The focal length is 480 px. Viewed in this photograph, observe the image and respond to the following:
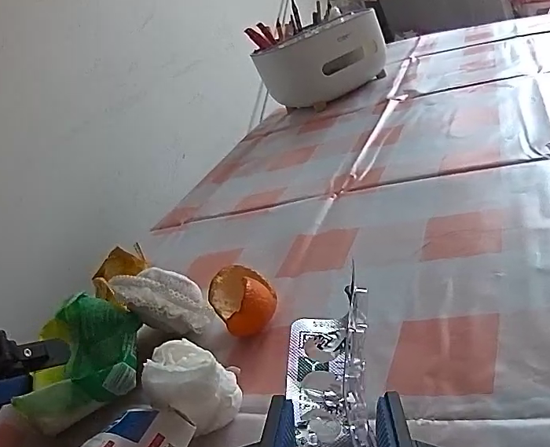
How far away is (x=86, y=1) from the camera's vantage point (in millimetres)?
792

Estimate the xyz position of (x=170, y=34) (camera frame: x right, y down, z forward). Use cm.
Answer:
(-22.9, -41.0, 97.2)

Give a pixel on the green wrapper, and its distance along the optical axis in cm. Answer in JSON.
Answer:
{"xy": [93, 353], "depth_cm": 32.7}

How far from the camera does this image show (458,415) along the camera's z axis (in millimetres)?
195

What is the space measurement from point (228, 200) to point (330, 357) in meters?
0.43

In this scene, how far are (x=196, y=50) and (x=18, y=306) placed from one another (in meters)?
0.67

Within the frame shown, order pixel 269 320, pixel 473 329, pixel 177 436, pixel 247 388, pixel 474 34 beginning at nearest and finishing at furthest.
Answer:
pixel 177 436
pixel 473 329
pixel 247 388
pixel 269 320
pixel 474 34

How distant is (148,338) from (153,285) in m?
0.04

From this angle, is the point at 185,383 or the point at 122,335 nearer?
the point at 185,383

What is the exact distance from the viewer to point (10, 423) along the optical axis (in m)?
0.36

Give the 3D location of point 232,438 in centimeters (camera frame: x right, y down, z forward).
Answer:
(-2.5, 11.5, 24.3)

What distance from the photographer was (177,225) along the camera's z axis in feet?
1.86

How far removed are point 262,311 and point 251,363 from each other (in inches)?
1.38

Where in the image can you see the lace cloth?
(163, 293)

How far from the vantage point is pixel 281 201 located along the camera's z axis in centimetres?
49.3

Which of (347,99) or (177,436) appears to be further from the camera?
(347,99)

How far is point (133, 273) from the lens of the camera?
422mm

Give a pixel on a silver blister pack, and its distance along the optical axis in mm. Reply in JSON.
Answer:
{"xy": [328, 394], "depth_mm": 132}

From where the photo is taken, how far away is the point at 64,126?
74.5 centimetres

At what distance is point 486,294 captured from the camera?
0.832ft
